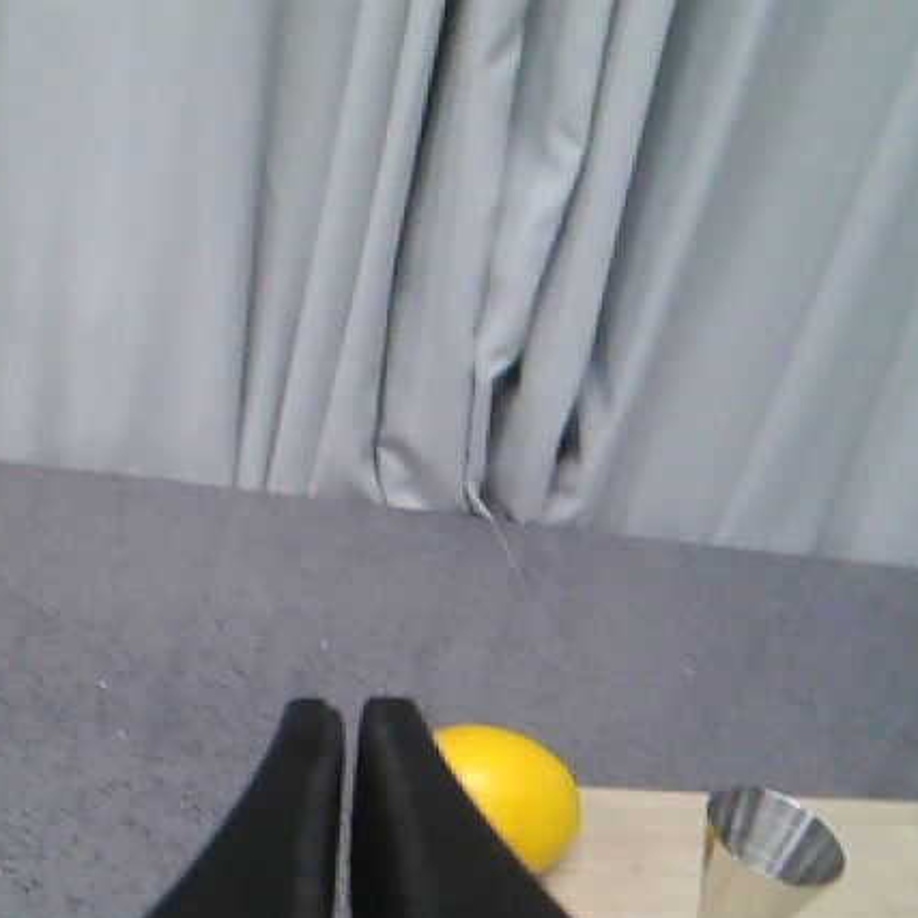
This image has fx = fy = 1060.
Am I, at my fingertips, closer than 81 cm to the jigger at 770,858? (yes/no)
Yes.
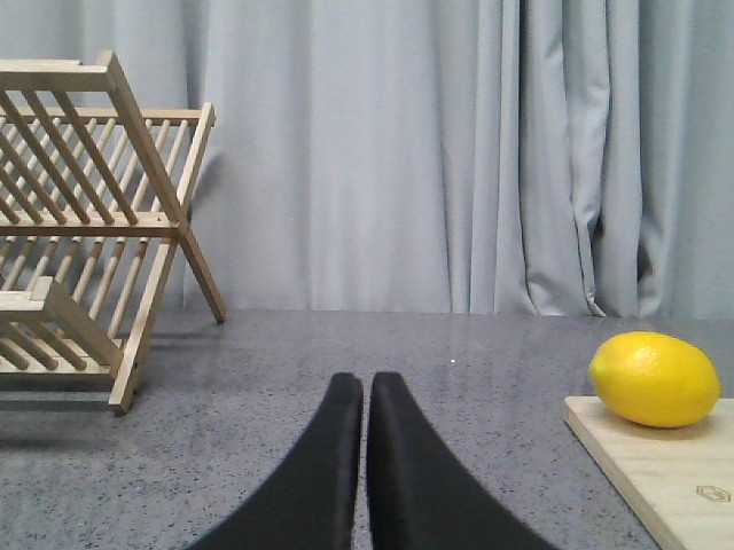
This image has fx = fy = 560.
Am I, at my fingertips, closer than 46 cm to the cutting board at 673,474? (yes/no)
Yes.
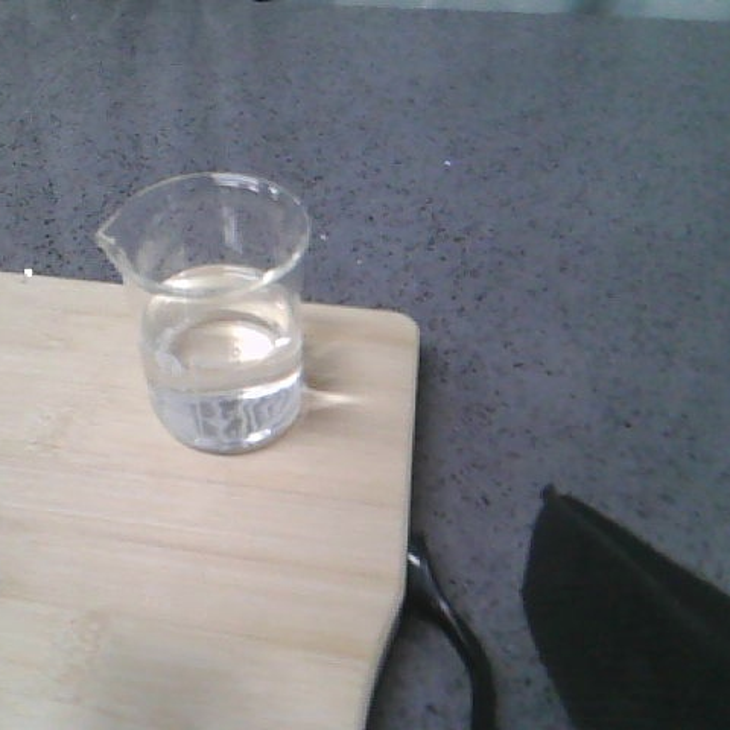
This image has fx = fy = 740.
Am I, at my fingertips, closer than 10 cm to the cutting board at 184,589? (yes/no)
Yes.
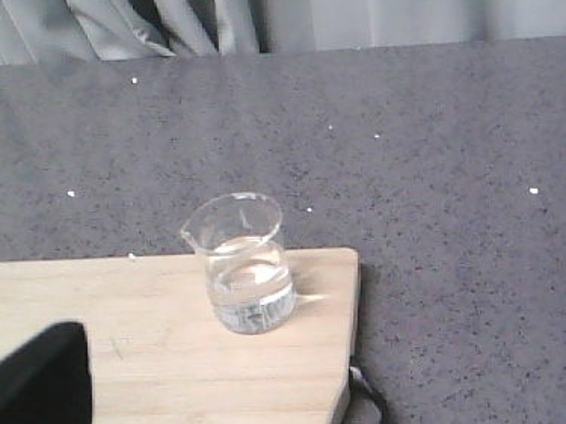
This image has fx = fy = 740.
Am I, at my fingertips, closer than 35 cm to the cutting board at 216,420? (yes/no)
Yes.
